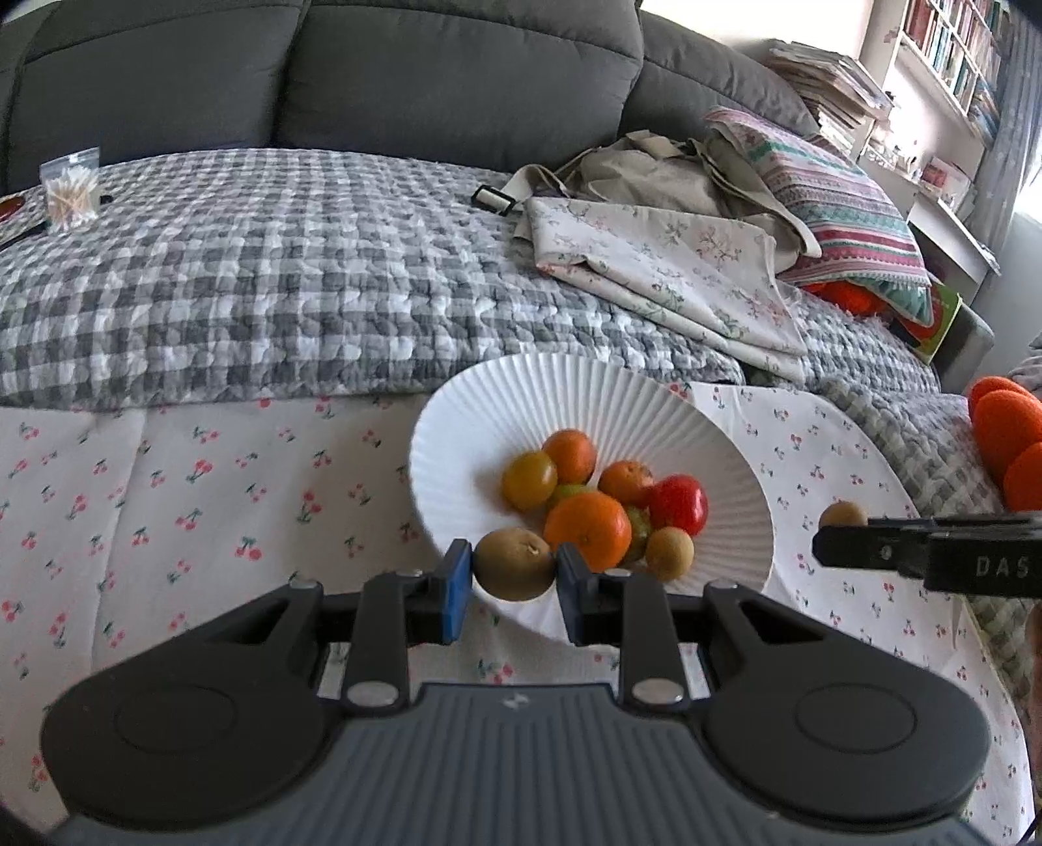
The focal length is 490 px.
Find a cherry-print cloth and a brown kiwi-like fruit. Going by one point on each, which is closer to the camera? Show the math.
Cherry-print cloth: pixel (163, 494), depth ≈ 22.2 cm
Brown kiwi-like fruit: pixel (514, 563), depth ≈ 13.8 cm
Compare the depths: 13.8 < 22.2
Closer: brown kiwi-like fruit
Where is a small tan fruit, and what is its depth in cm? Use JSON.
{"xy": [669, 552], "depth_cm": 23.1}
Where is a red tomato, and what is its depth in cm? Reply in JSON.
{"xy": [679, 503], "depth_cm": 25.3}
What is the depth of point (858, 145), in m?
1.00
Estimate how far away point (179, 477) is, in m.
0.23
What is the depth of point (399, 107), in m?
0.60
